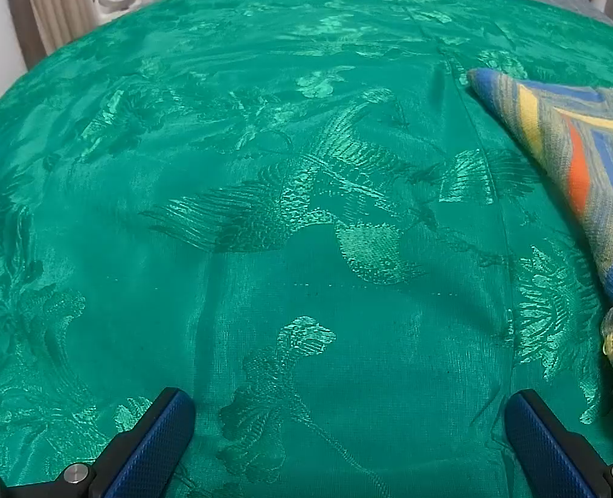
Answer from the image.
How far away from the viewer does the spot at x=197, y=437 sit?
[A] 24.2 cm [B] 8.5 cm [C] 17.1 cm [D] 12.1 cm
[B] 8.5 cm
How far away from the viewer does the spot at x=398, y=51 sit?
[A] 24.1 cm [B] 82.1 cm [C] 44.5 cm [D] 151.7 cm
[A] 24.1 cm
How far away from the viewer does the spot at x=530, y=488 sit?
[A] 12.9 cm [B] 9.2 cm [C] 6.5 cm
[C] 6.5 cm
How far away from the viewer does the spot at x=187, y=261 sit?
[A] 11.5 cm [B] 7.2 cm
[A] 11.5 cm
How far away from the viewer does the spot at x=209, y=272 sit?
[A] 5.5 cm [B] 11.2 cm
[B] 11.2 cm
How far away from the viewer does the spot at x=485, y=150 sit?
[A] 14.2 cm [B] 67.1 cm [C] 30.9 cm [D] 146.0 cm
[A] 14.2 cm
